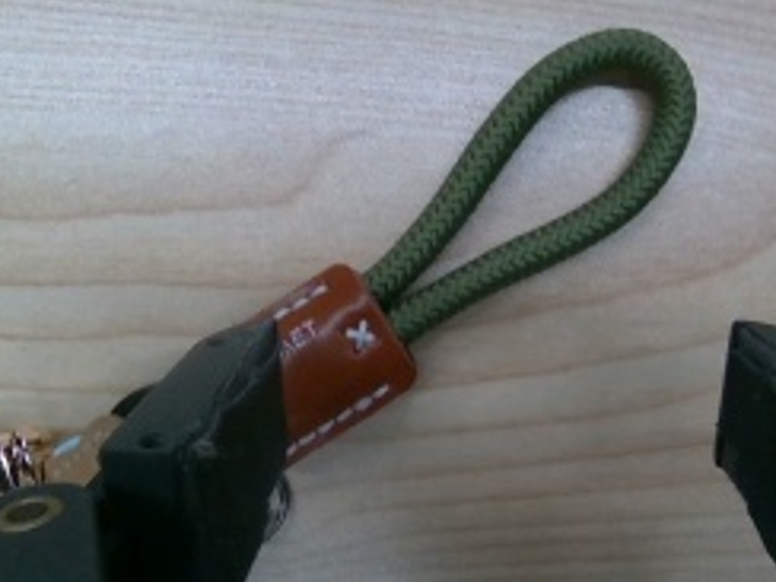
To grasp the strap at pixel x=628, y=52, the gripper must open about 1 inch.
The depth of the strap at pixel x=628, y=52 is 5 inches.
